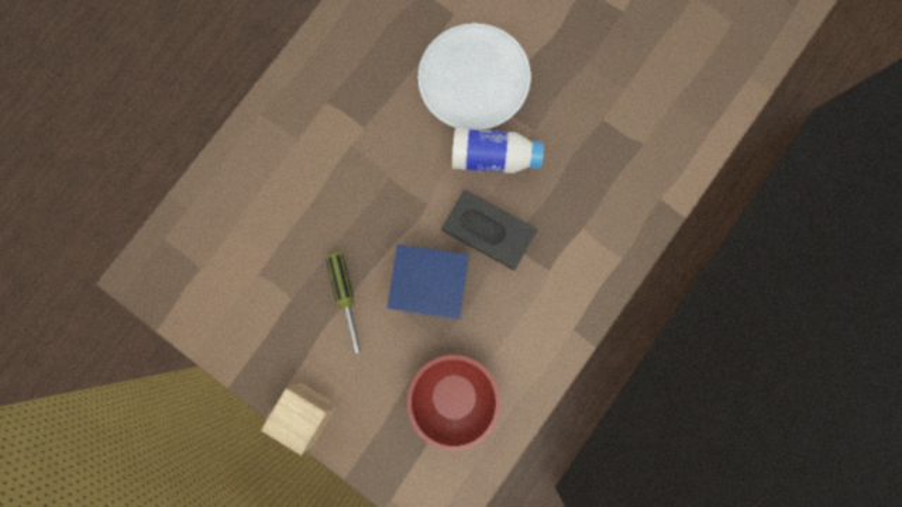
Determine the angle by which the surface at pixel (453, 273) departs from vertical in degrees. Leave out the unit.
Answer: 90
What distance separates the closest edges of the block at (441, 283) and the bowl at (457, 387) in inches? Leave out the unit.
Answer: 1.5
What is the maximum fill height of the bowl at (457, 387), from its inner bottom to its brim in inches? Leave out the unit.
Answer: 1.3
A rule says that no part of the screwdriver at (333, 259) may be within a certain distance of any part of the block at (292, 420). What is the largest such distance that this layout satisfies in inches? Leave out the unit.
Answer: 2.3
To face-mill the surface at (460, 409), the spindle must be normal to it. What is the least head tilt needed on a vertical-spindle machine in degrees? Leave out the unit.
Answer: 1
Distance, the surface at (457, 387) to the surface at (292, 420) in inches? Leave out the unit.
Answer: 7.0
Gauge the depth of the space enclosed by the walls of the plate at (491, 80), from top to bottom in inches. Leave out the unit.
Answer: 0.3
